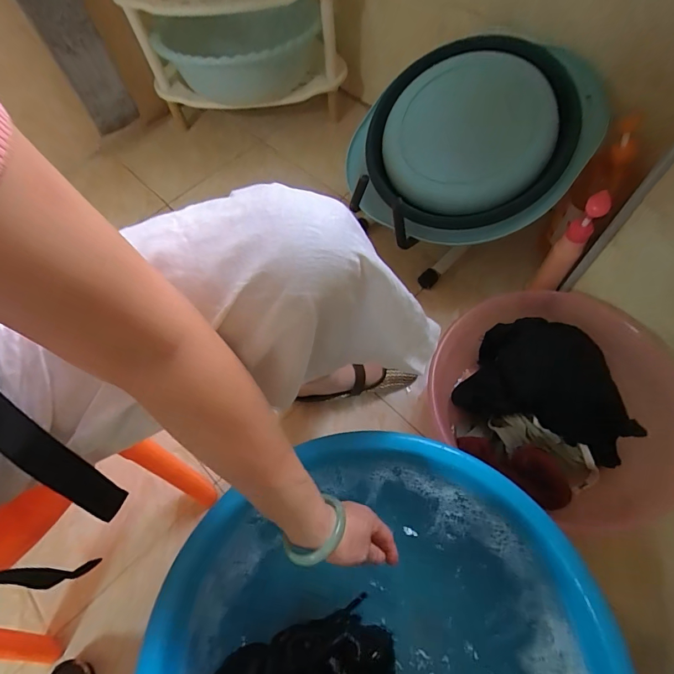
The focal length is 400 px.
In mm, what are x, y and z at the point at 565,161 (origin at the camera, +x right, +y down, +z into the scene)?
(348, -267, 610)

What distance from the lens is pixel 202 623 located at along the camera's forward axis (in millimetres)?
475

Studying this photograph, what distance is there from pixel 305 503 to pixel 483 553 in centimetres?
27.5

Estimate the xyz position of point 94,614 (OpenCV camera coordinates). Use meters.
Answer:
(-0.358, 0.409, 0.592)

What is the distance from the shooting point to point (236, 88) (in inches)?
32.80

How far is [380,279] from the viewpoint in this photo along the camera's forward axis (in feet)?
1.05

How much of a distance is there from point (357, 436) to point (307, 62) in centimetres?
82.9

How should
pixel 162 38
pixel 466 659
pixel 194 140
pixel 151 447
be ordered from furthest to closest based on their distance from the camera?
pixel 194 140 > pixel 162 38 > pixel 151 447 > pixel 466 659

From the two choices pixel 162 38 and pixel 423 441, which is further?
pixel 162 38

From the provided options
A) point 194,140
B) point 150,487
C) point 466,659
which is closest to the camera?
point 466,659

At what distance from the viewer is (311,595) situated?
48.6 cm

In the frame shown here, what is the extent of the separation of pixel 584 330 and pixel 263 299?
0.60 m

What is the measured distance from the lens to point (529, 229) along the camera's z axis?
776 millimetres

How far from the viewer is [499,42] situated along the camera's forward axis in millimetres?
666

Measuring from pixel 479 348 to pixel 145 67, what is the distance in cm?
94.6

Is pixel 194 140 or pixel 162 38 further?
pixel 194 140

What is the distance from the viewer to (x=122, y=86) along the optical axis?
2.978 feet

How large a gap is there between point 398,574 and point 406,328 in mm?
314

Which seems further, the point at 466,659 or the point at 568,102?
the point at 568,102

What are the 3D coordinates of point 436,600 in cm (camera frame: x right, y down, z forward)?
(11.8, 31.2, 47.5)

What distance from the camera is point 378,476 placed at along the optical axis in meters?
0.53

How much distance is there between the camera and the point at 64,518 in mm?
649

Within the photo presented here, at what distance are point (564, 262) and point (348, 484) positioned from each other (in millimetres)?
518
